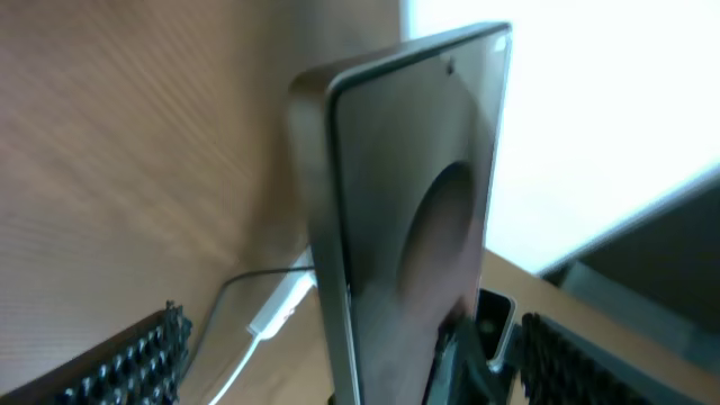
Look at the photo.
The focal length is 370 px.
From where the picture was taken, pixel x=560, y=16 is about 0.324 metres away.
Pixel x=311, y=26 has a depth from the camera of 0.302 metres.
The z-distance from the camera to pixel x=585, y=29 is 0.320 metres.
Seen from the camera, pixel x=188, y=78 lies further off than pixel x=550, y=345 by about 0.146 metres.
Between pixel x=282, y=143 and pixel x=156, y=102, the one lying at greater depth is pixel x=282, y=143.
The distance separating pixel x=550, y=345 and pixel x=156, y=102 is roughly 0.237 metres.
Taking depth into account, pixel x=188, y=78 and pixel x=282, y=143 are 0.132 metres apart.
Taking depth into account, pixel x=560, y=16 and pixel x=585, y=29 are 0.025 metres apart.
